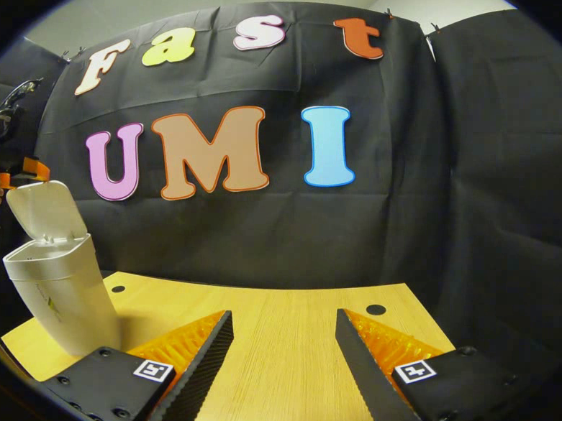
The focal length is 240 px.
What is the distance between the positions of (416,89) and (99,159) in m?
1.18

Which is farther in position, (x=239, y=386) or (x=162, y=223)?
(x=162, y=223)

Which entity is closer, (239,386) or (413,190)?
(239,386)

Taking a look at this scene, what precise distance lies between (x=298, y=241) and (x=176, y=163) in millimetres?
500

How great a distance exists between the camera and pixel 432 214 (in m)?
0.73

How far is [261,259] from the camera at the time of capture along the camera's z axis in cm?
77.4

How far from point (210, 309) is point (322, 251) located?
412 mm

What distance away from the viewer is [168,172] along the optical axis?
725mm

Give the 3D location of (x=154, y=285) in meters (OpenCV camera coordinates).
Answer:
(-0.456, 0.295, 0.720)

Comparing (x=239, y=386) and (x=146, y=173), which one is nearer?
(x=239, y=386)

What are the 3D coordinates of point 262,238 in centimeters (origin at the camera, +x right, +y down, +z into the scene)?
(-6.0, 10.3, 76.2)

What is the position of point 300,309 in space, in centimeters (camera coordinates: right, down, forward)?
(5.4, 30.3, 59.3)

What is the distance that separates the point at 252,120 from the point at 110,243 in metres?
0.75

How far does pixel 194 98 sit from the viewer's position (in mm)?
682

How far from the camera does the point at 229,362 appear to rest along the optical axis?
36.4 cm

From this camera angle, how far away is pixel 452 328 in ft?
2.15

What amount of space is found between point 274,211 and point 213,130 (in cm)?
35.9

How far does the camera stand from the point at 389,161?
70.4cm

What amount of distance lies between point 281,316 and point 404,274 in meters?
0.52

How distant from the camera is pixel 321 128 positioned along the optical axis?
70.0 cm

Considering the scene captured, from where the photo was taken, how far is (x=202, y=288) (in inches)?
28.49
